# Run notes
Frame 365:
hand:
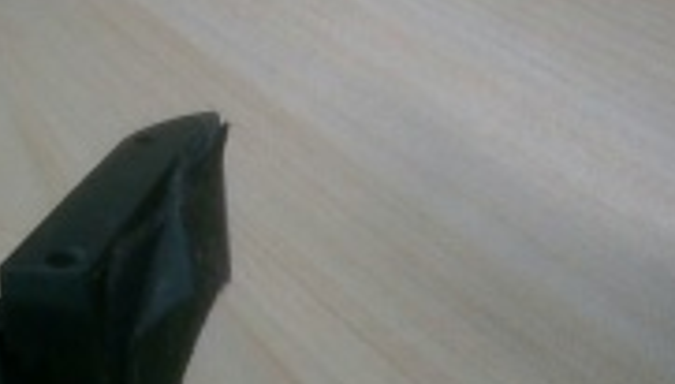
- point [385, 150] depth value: 6 in
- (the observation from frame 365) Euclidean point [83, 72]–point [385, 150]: 3 in
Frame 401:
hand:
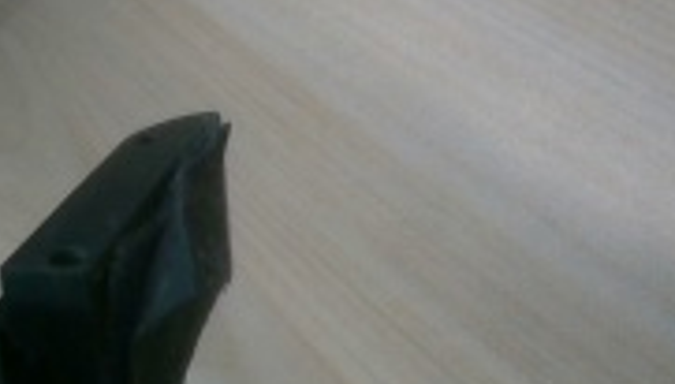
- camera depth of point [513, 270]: 5 in
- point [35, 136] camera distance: 7 in
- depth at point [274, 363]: 6 in
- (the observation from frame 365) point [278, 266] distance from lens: 6 in
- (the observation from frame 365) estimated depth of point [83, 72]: 7 in
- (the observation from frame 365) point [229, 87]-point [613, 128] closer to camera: point [613, 128]
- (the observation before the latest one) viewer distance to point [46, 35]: 8 in
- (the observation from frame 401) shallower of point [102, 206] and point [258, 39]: point [102, 206]
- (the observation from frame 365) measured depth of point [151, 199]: 3 in
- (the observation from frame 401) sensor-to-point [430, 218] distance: 6 in
